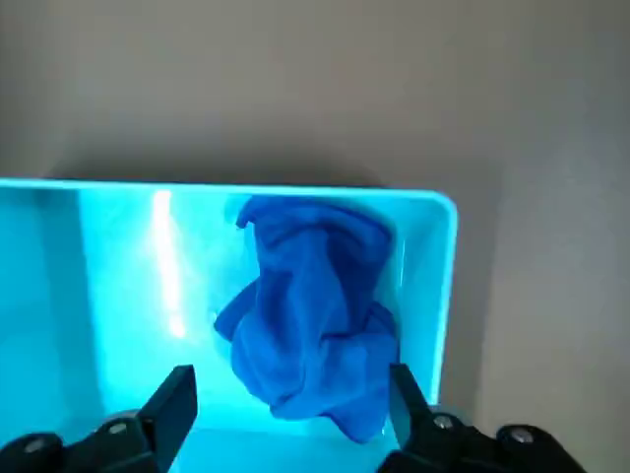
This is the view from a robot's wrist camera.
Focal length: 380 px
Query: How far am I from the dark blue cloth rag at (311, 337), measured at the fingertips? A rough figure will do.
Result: About 9 cm.
